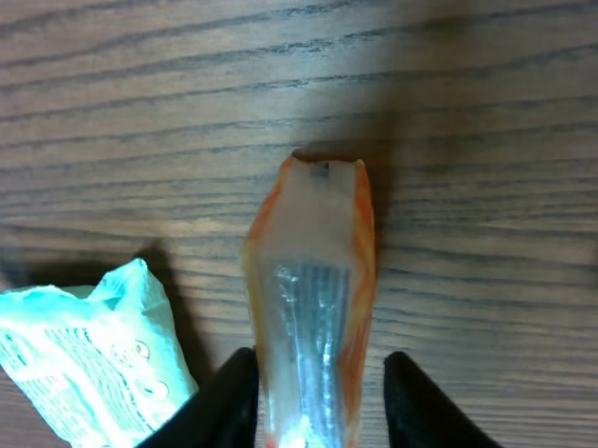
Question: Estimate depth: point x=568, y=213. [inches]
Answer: The z-distance from the camera to point x=568, y=213 is 4.6 in.

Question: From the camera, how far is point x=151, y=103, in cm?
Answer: Measured from the camera, point x=151, y=103 is 12.6 cm away.

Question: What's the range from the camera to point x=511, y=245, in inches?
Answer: The camera is separated from point x=511, y=245 by 4.9 in.

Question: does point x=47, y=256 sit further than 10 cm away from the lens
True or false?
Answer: true

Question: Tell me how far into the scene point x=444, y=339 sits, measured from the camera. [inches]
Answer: The camera is separated from point x=444, y=339 by 5.8 in.

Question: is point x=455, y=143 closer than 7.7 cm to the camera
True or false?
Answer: false

